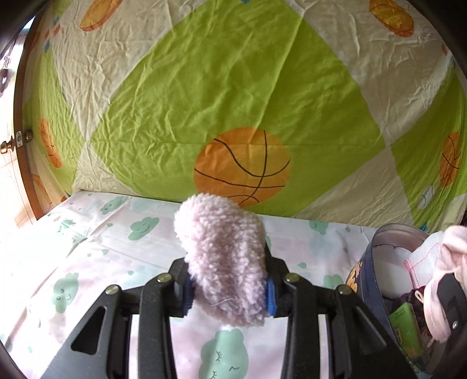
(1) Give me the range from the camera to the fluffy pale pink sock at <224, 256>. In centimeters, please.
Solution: 8.6 cm
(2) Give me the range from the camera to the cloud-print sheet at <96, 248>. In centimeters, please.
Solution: 21.5 cm
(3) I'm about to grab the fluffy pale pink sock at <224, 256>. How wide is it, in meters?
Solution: 0.040 m
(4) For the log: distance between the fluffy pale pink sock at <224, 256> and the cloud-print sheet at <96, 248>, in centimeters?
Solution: 24.6 cm
